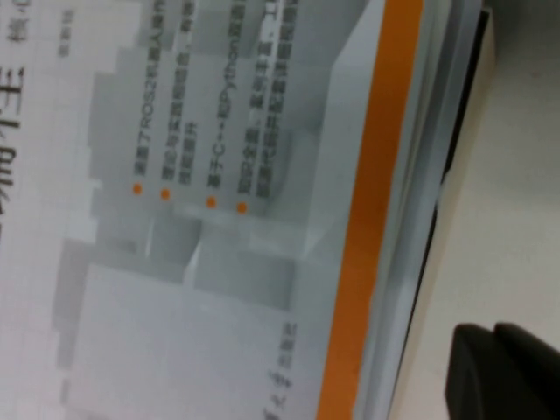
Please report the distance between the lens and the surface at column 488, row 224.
The surface at column 488, row 224 sits about 20.1 cm away.
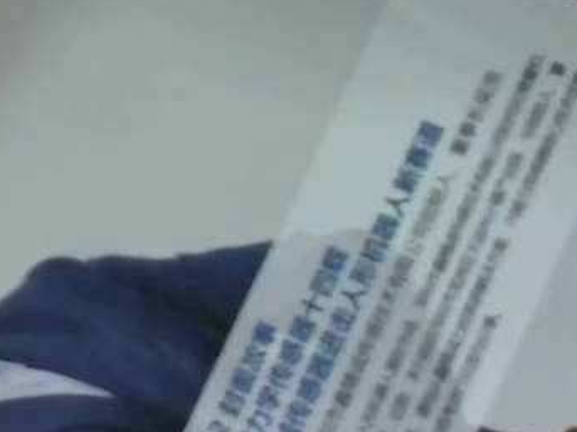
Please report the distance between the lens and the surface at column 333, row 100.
The surface at column 333, row 100 sits about 21.1 cm away.
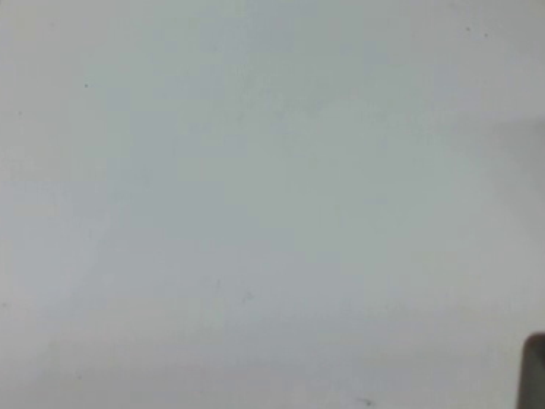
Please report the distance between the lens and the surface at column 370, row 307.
The surface at column 370, row 307 sits about 34.5 cm away.
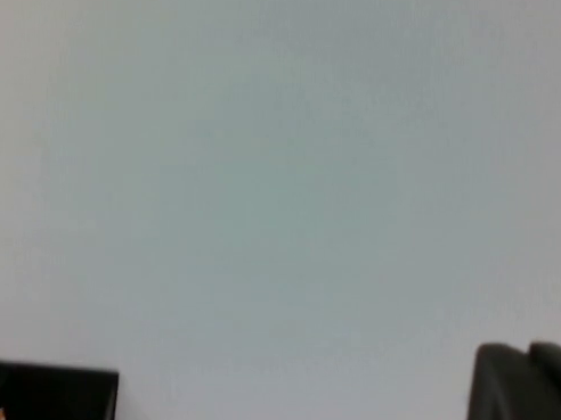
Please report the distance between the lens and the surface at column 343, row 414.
The surface at column 343, row 414 sits about 54.9 cm away.
